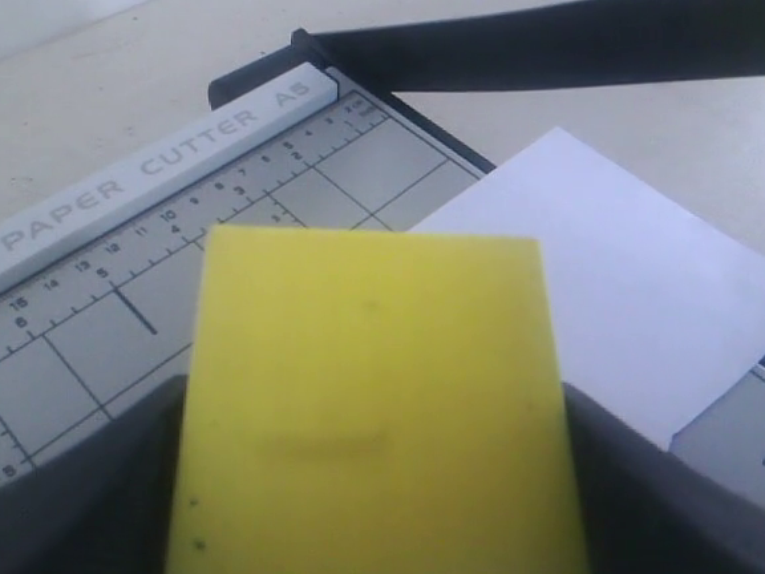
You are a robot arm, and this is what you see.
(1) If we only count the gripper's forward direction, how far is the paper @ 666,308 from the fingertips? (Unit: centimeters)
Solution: approx. 7.7 centimeters
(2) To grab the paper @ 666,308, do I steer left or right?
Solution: right
